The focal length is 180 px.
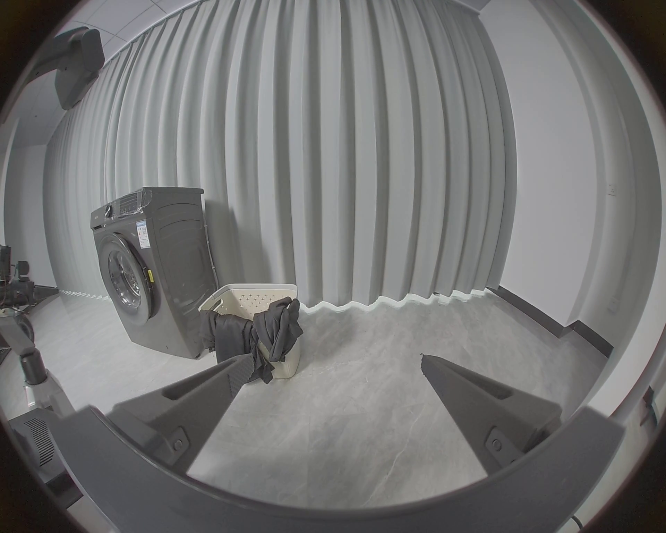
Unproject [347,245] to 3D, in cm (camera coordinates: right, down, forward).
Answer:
(8.7, -12.7, 110.5)

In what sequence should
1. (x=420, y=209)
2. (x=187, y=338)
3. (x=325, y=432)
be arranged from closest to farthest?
(x=325, y=432) → (x=187, y=338) → (x=420, y=209)

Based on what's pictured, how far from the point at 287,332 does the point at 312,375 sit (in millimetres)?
308

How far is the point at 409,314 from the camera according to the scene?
3.678ft

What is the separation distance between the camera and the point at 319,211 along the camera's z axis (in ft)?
3.489

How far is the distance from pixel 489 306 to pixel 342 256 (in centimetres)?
120.6

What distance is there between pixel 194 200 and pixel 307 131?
71.5cm

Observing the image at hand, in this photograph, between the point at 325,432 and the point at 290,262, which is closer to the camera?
the point at 325,432

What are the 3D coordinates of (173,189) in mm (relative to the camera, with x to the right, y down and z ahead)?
(-715, -345, 608)

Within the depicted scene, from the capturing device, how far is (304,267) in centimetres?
112.2

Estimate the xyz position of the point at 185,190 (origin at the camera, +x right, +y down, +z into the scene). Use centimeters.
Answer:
(-71.9, -36.8, 68.4)

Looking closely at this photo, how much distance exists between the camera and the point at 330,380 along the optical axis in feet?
2.242

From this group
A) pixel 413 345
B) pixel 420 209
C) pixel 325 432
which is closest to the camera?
pixel 325 432

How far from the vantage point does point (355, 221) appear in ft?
3.593

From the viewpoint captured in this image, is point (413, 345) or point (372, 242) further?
point (372, 242)

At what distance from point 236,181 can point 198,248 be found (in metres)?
0.439

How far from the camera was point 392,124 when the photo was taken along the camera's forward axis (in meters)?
0.903

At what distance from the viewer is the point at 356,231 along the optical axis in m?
1.114

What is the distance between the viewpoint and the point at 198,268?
2.693ft

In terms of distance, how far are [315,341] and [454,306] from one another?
1031 millimetres

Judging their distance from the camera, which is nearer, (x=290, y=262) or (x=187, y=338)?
(x=187, y=338)

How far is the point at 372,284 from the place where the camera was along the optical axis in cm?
117.2

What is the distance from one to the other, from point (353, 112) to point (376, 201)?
1.871 feet
